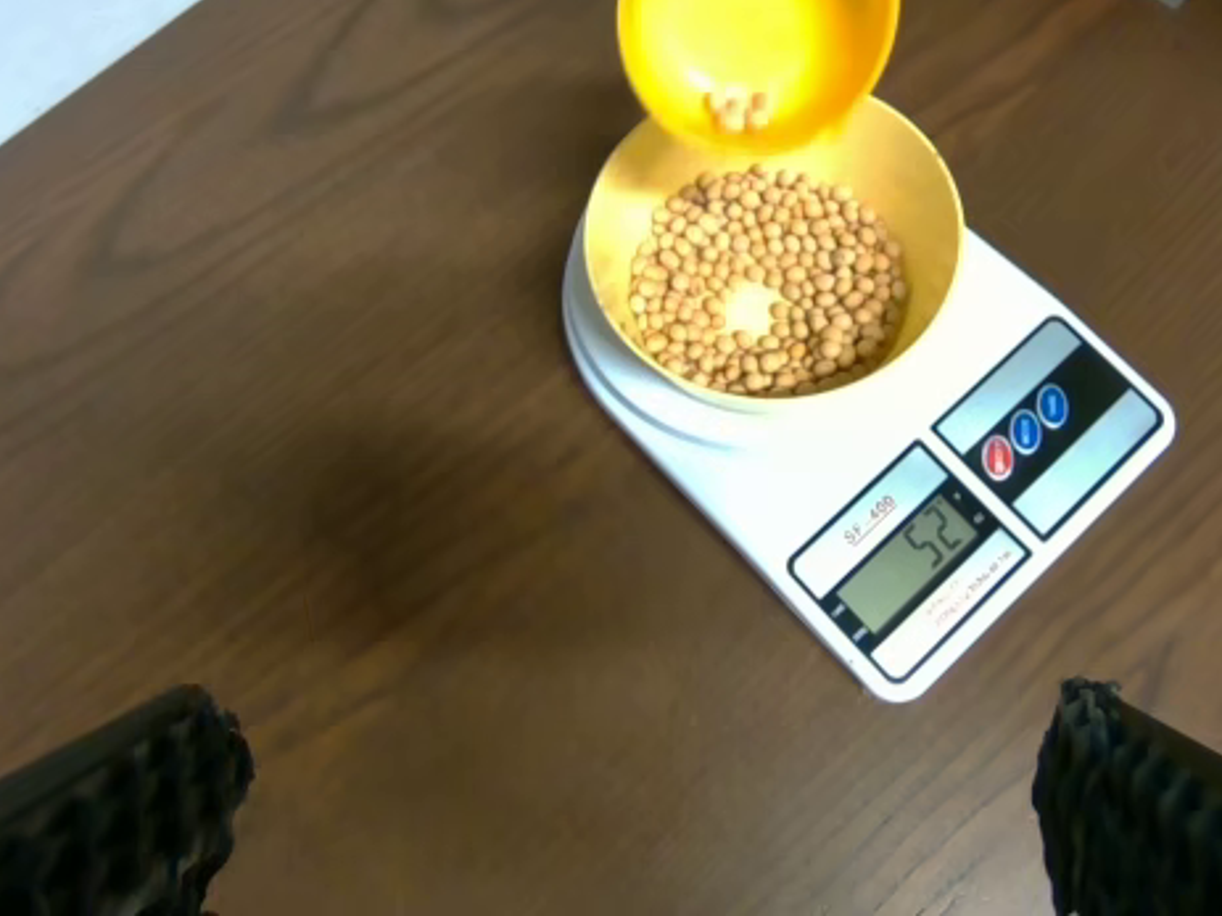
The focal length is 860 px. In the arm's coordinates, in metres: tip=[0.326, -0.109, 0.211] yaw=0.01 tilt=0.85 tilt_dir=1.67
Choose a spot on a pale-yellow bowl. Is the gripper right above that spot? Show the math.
Pale-yellow bowl: pixel (880, 159)
Where the gripper would land: (705, 775)
Gap right in the picture: about 0.067 m
Gap up in the picture: about 0.198 m
Picture right, in the arm's axes = (cos(yaw), sin(yaw)) = (cos(0.01), sin(0.01)) = (1.000, 0.010)
Picture up, in the arm's axes = (-sin(yaw), cos(yaw)) = (-0.010, 1.000)
Move = gap right * picture right + gap up * picture up = 0.067 * (1.000, 0.010) + 0.198 * (-0.010, 1.000) = (0.065, 0.199) m
Goal = tip + move = (0.326, -0.109) + (0.065, 0.199) = (0.391, 0.090) m
Distance to move = sqrt(0.065^2 + 0.199^2) = 0.209 m
Lined up (within 0.02 m)? 0.209 >= 0.02, so no
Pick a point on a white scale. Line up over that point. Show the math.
White scale: pixel (901, 505)
Where the gripper would land: (705, 775)
Gap right in the picture: about 0.071 m
Gap up in the picture: about 0.088 m
Picture right, in the arm's axes = (cos(yaw), sin(yaw)) = (cos(0.01), sin(0.01)) = (1.000, 0.010)
Picture up, in the arm's axes = (-sin(yaw), cos(yaw)) = (-0.010, 1.000)
Move = gap right * picture right + gap up * picture up = 0.071 * (1.000, 0.010) + 0.088 * (-0.010, 1.000) = (0.070, 0.089) m
Goal = tip + move = (0.326, -0.109) + (0.070, 0.089) = (0.396, -0.020) m
Distance to move = sqrt(0.070^2 + 0.089^2) = 0.113 m
Lined up before moving (within 0.02 m)? 0.113 >= 0.02, so no
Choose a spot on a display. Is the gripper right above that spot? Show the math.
Display: pixel (914, 558)
Where the gripper would land: (705, 775)
Gap right in the picture: about 0.074 m
Gap up in the picture: about 0.070 m
Picture right, in the arm's axes = (cos(yaw), sin(yaw)) = (cos(0.01), sin(0.01)) = (1.000, 0.010)
Picture up, in the arm's axes = (-sin(yaw), cos(yaw)) = (-0.010, 1.000)
Move = gap right * picture right + gap up * picture up = 0.074 * (1.000, 0.010) + 0.070 * (-0.010, 1.000) = (0.073, 0.071) m
Goal = tip + move = (0.326, -0.109) + (0.073, 0.071) = (0.399, -0.038) m
Distance to move = sqrt(0.073^2 + 0.071^2) = 0.102 m
Lined up (within 0.02 m)? 0.102 >= 0.02, so no
